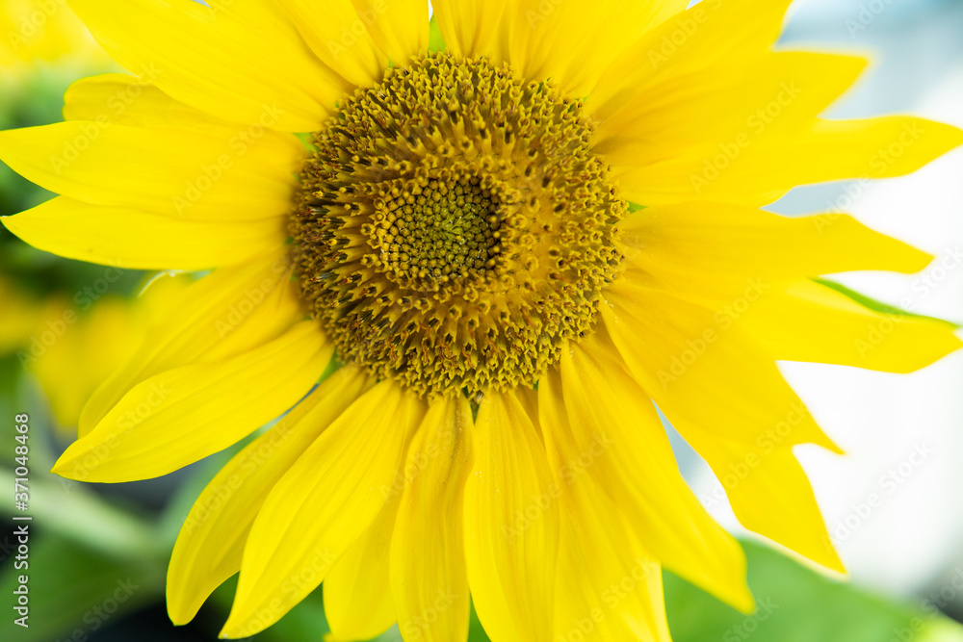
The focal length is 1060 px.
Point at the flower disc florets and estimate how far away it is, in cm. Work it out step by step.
Pixel: (455, 227)
Edge pixels: (441, 392), (467, 60)
Span in pixels = sqrt((467 - 441)^2 + (392 - 60)^2) = 333 px
Real span: about 6.3 cm
Distance = focal length * real span / span in pixels = 1060 * 6.3 / 333 = 20.1 cm
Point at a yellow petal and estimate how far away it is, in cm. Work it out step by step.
Pixel: (754, 246)
Edge pixels: (621, 243), (930, 258)
Span in pixels = sqrt((930 - 621)^2 + (258 - 243)^2) = 309 px
Real span: about 5.4 cm
Distance = focal length * real span / span in pixels = 1060 * 5.4 / 309 = 18.5 cm
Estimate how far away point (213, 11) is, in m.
0.187
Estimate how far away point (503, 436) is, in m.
0.206
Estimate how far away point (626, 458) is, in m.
0.189
